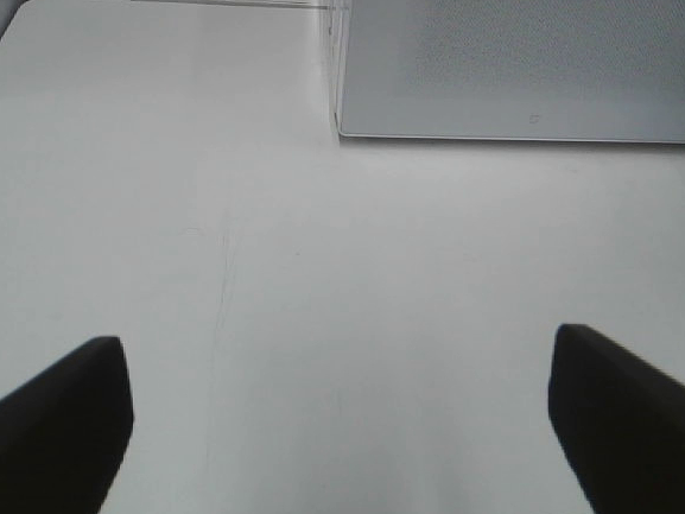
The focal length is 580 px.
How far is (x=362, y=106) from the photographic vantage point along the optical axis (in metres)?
0.470

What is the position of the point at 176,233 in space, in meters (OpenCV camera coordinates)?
(-0.125, -0.018, 0.443)

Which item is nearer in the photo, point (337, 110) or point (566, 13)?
point (566, 13)

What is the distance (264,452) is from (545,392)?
0.591 ft

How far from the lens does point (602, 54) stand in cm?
44.5

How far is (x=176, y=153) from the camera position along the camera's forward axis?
0.495 m

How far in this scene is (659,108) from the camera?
1.606 ft

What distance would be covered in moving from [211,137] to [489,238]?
0.252m

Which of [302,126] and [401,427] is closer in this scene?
[401,427]

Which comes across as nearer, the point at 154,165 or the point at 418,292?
the point at 418,292

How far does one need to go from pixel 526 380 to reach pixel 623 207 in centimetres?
19.3

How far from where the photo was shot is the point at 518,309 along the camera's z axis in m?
0.417

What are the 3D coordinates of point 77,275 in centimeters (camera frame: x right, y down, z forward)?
(-18.5, 1.3, 41.5)

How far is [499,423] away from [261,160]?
279mm

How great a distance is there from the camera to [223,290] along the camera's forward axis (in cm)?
41.4

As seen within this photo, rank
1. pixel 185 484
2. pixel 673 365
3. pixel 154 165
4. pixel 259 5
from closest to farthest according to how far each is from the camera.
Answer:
pixel 185 484
pixel 673 365
pixel 154 165
pixel 259 5

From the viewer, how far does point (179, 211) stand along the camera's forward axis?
0.456m

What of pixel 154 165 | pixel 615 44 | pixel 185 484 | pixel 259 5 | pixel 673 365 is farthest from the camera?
pixel 259 5

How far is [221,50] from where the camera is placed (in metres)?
0.590

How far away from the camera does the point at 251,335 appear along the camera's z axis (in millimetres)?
394

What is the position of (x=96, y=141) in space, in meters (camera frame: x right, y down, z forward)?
(-0.209, -0.098, 0.499)

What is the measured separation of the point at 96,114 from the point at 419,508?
41.6 centimetres

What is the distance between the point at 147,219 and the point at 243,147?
0.106 meters
